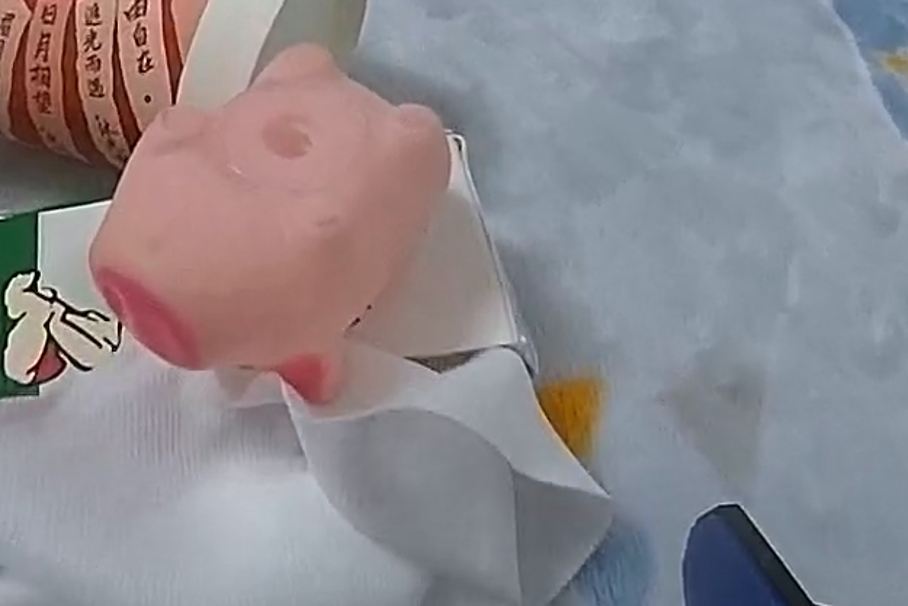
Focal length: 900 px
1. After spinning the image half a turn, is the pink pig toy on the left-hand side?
no
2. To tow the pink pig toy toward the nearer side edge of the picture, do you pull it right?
no
